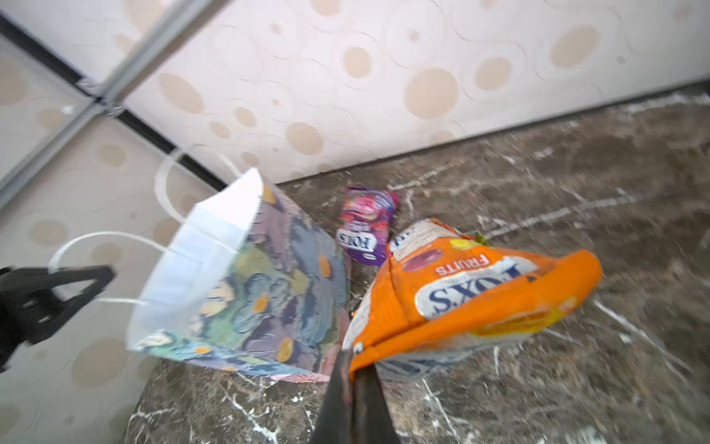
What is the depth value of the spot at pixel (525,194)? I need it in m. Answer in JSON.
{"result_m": 0.411}
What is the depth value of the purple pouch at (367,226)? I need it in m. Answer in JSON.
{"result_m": 0.493}
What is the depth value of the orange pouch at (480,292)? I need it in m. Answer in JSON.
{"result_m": 0.086}
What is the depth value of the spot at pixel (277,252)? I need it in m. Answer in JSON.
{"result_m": 0.302}
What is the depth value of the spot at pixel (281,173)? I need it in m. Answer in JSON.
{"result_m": 0.809}
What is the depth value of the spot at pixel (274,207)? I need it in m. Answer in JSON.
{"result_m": 0.315}
